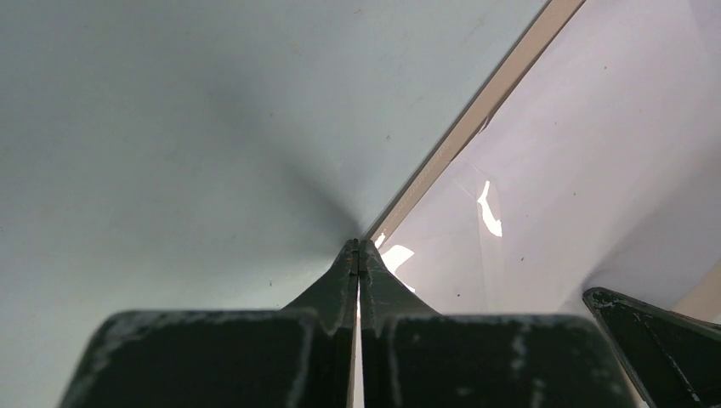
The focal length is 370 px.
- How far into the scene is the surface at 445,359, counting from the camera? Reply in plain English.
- Looks like 0.032 metres.
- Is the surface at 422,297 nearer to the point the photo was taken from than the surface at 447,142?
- No.
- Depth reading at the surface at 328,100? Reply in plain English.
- That's 0.120 metres.
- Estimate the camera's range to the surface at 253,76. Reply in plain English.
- Looks like 0.107 metres.
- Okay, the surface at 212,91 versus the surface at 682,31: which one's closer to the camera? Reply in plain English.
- It looks like the surface at 212,91 is nearer.
